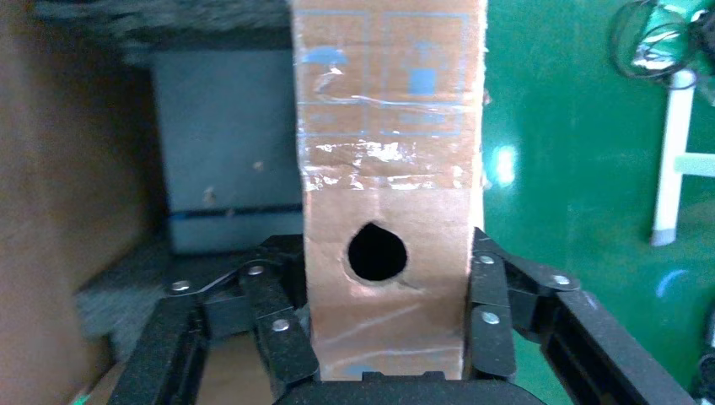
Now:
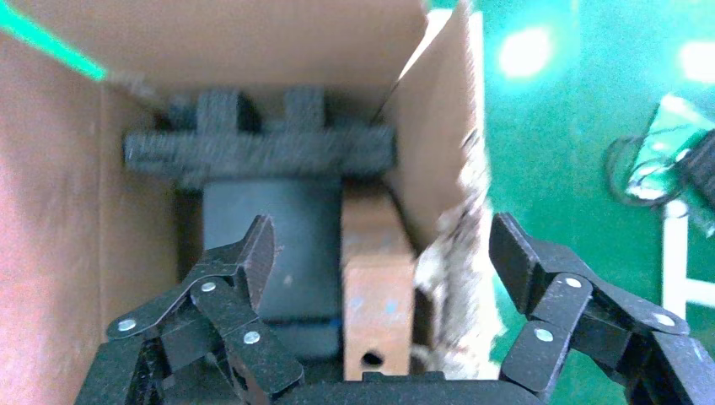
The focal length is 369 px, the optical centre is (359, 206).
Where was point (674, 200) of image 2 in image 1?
[682, 69]
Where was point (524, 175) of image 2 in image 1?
[523, 54]
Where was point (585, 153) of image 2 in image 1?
[589, 24]
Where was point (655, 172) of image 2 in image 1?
[665, 39]
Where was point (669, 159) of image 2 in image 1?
[681, 23]
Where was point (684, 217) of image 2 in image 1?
[690, 87]
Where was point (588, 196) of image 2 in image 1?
[590, 73]
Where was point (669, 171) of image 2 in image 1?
[680, 38]
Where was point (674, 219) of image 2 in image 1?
[680, 90]
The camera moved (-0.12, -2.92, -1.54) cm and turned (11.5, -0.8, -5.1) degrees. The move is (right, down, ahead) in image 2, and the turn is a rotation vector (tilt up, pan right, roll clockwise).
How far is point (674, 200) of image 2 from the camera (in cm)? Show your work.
Same point in image 1: (682, 69)
Lens distortion: small
Without the rotation = (682, 69) rotated by (-11.5, 0.8, 5.1) degrees = (684, 175)
Parallax in y = 175 - 200 = -25 px
Pixels from centre = 175 - 206 = -31 px
Depth = (focal length × move down - pixels from centre × move ahead) / parallax = (369 × (-2.92) - (-31) × (-1.54)) / (-25) = (-1077.48 - 47.74) / (-25) = -1125.22 / (-25) = 45.0 cm
